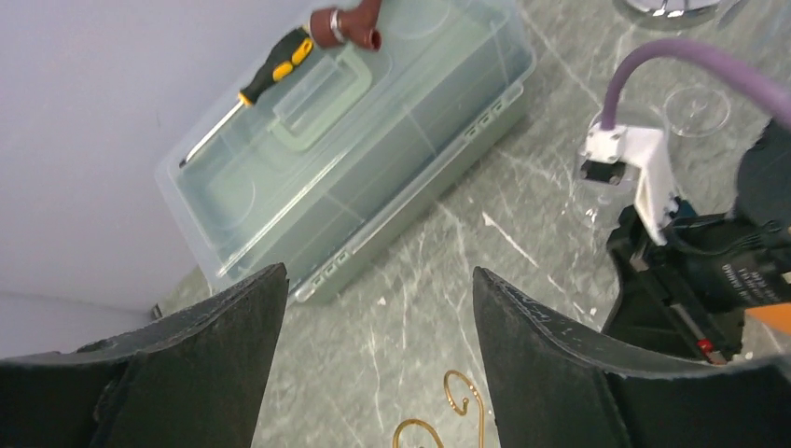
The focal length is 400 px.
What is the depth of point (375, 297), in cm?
55.2
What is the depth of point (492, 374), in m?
0.120
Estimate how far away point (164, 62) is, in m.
0.440
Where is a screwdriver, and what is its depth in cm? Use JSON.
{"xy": [289, 53], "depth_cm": 41.4}
